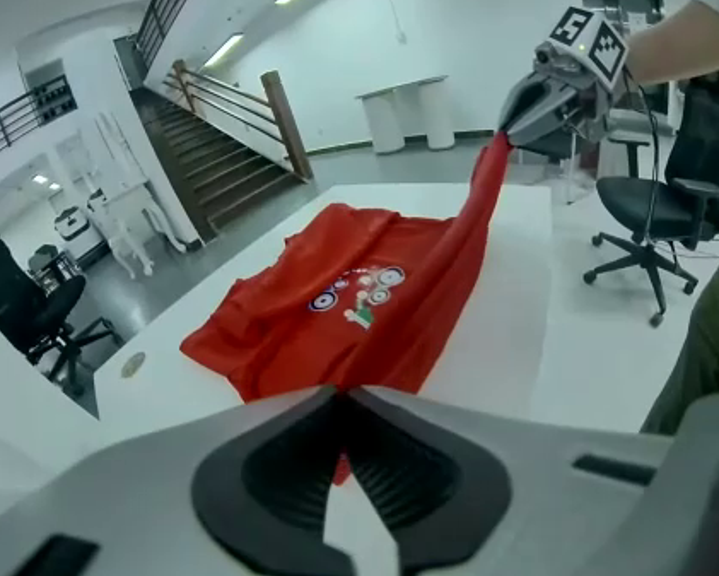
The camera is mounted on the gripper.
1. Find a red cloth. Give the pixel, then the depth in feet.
(378, 293), 1.1 feet
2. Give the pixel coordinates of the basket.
I can't spot any basket.
